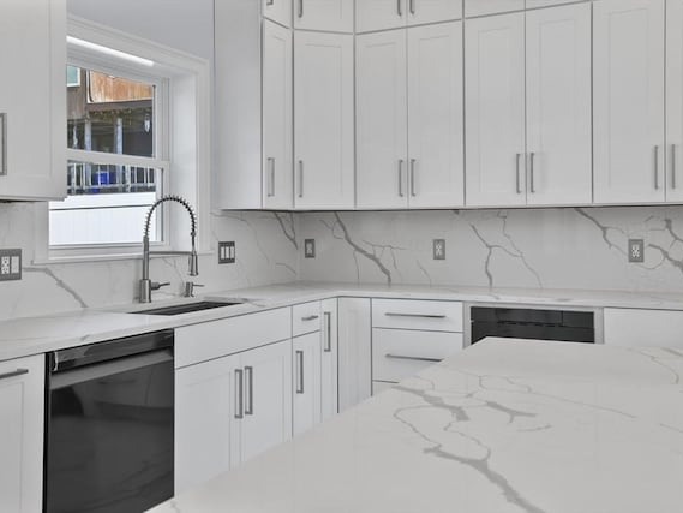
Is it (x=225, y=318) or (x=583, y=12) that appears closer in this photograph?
(x=225, y=318)

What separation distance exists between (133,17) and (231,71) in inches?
26.7

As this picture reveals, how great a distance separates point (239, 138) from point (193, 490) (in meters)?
3.06

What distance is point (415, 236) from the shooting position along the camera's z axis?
13.8 feet

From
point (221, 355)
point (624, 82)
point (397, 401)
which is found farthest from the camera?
point (624, 82)

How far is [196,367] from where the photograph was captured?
268 cm

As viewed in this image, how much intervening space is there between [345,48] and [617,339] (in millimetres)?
2161

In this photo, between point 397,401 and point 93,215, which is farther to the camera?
point 93,215

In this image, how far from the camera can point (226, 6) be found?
3726mm

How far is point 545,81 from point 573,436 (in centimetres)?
288

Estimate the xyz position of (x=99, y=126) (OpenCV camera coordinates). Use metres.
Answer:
(-1.11, -0.59, 3.13)

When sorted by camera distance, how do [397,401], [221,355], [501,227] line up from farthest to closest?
[501,227], [221,355], [397,401]

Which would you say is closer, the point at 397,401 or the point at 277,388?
the point at 397,401

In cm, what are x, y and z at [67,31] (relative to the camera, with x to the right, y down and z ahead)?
(-110, -90, 275)

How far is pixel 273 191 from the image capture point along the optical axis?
3.71 metres

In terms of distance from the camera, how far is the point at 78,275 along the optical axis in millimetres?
2858

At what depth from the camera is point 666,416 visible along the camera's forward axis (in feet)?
3.49

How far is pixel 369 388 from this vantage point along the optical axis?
3701mm

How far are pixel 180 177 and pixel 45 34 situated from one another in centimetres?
131

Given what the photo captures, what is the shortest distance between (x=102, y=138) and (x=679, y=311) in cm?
273

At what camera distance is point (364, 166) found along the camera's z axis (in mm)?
3927

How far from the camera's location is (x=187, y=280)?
3.49 metres

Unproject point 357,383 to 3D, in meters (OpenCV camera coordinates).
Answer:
(0.09, 0.69, 3.73)
